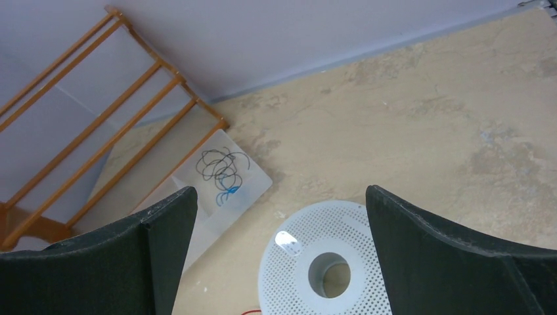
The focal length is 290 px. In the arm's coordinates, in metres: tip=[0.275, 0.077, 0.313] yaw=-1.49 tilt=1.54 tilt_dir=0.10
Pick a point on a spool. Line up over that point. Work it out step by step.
Spool: at (322, 241)
Going straight down, the gripper lands at: (371, 288)
Gap right in the picture ≈ -0.053 m
Gap up in the picture ≈ 0.064 m
Picture right, in the arm's axes = (cos(yaw), sin(yaw)) = (cos(-1.49), sin(-1.49)) = (0.081, -0.997)
Picture up, in the arm's axes = (-sin(yaw), cos(yaw)) = (0.997, 0.081)
Move = gap right × picture right + gap up × picture up = -0.053 × (0.081, -0.997) + 0.064 × (0.997, 0.081) = (0.060, 0.058) m
New position = tip + move = (0.275, 0.077) + (0.060, 0.058) = (0.335, 0.135) m
Distance to move = √(0.060² + 0.058²) = 0.083 m
Lined up to begin with (within 0.02 m)? 0.083 ≥ 0.02, so no
